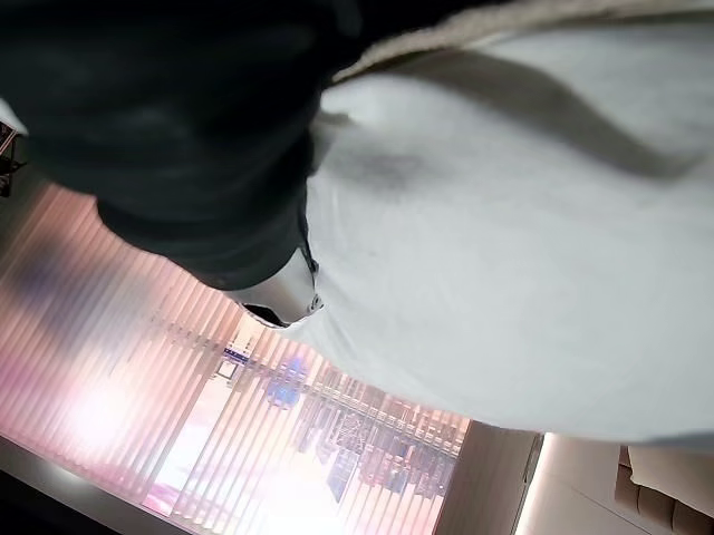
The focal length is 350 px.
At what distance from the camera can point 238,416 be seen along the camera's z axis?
126.3 centimetres

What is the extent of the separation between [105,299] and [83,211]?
13.98 inches

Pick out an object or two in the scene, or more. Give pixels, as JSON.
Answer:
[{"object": "duvet", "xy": [513, 244]}]

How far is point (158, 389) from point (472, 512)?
114.2 cm

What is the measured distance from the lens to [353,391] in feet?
4.188

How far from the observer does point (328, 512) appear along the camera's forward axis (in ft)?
3.988

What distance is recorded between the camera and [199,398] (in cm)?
126.9

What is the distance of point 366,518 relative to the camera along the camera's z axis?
1210 millimetres

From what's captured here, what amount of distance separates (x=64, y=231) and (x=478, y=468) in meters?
1.710

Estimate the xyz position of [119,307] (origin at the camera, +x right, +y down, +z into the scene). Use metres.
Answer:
(-0.811, 0.083, 1.305)

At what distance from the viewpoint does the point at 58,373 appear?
1.275m

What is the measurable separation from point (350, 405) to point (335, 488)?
28.3 cm

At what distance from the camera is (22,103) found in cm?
11.9

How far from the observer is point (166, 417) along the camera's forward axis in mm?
1260

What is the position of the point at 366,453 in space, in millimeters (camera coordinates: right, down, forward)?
(93, 593, 1245)
